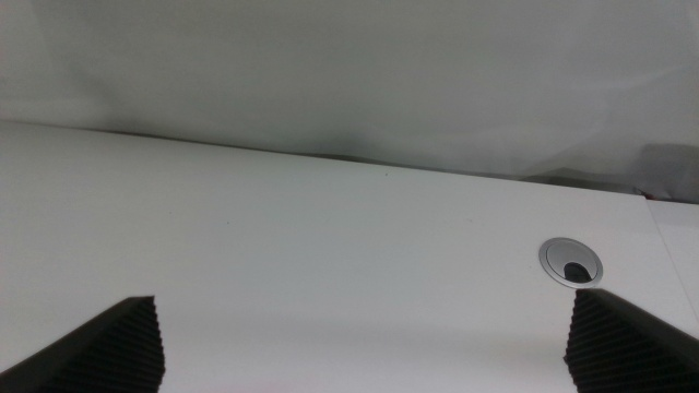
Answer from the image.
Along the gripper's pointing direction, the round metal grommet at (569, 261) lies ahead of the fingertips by 29.6 centimetres.
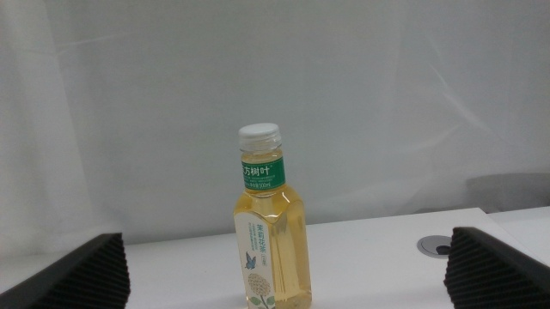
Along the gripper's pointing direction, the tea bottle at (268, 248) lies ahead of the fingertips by 20.9 centimetres.
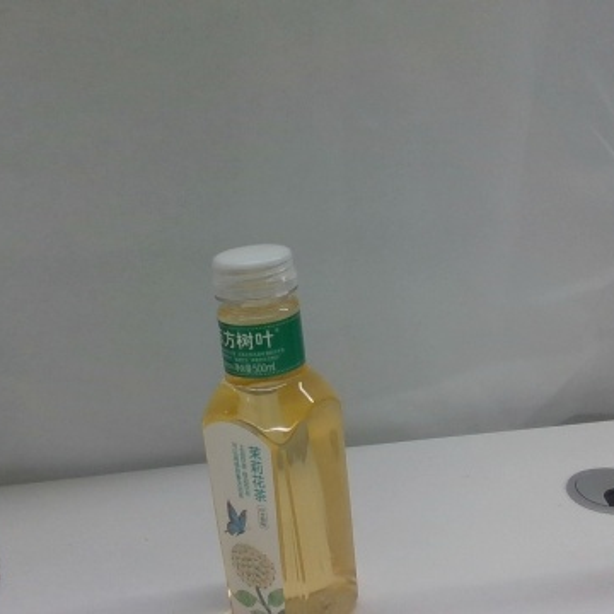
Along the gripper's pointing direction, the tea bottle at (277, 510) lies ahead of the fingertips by 20.8 centimetres.
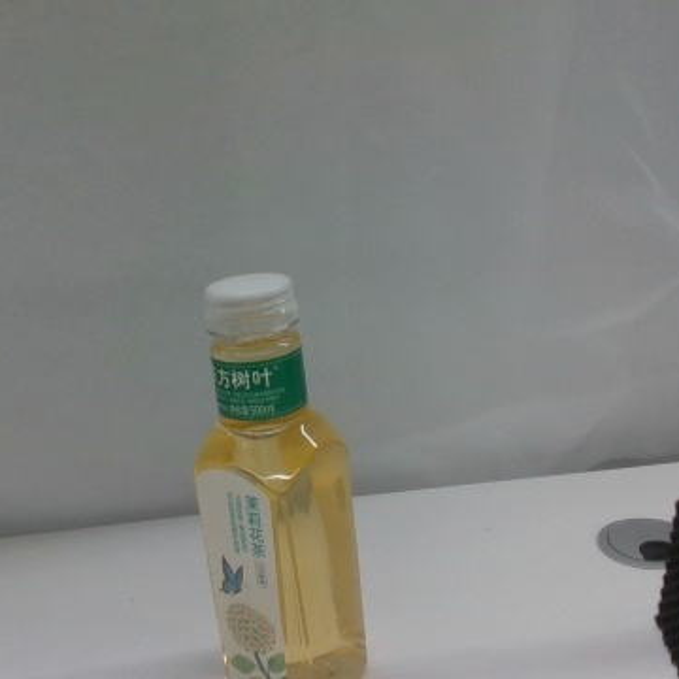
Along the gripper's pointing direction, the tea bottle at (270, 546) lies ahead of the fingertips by 20.8 centimetres.
